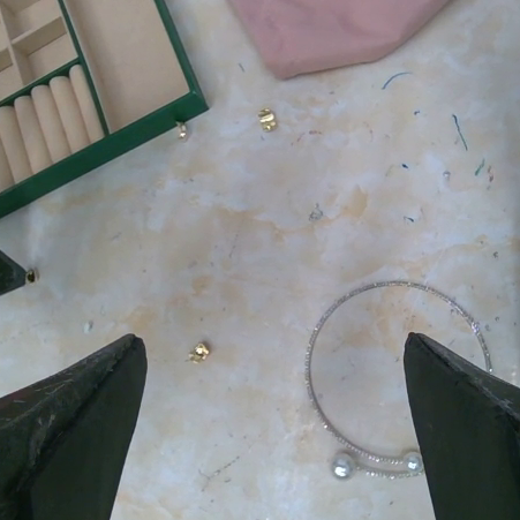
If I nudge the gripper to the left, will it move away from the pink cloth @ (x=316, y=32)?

yes

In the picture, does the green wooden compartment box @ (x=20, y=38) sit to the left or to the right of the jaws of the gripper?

left

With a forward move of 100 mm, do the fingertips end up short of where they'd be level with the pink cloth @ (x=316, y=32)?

yes

